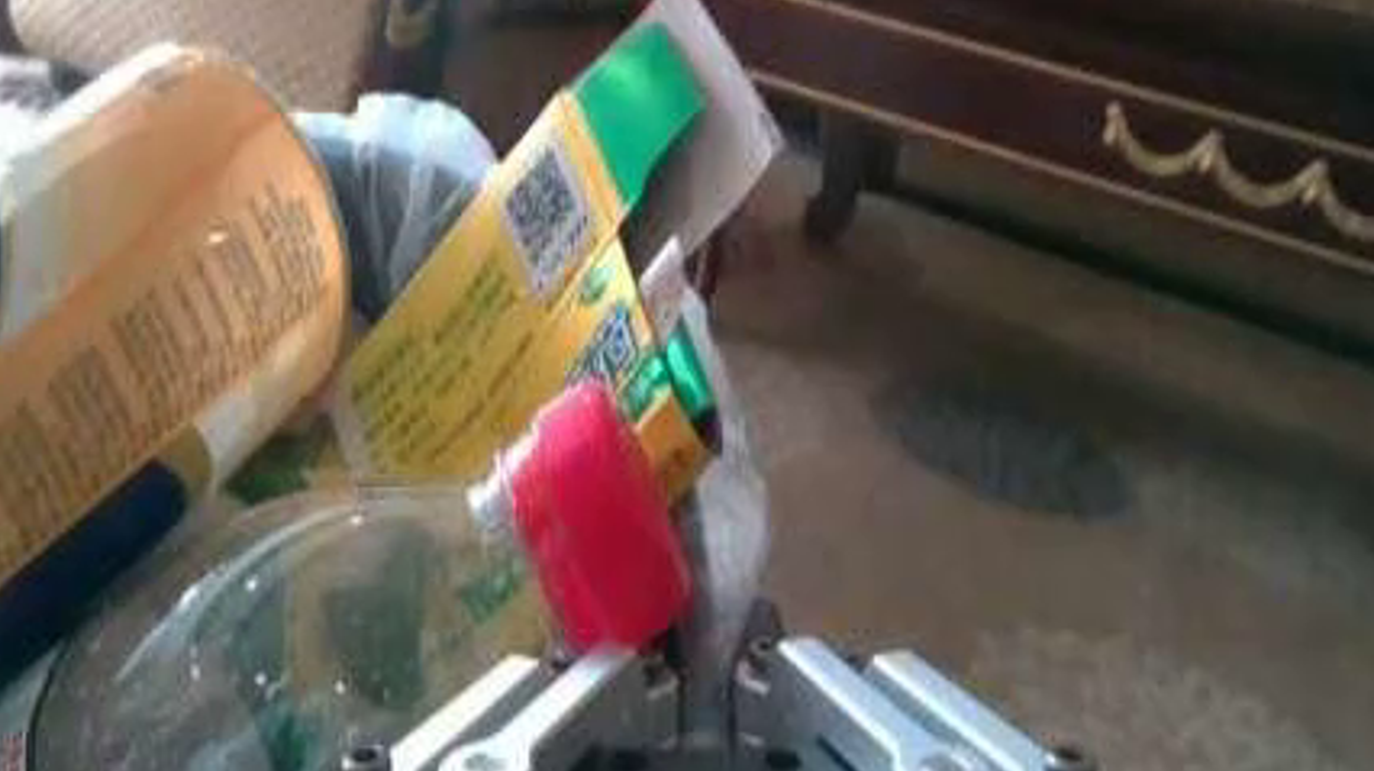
How far from the camera would you say the red cap is? Tell me briefly.
Measured from the camera, the red cap is 6.3 inches away.
Teleop here, how wide is the red cap so I can set the jaws? Tell me briefly.
For the red cap, the width is 0.9 inches.
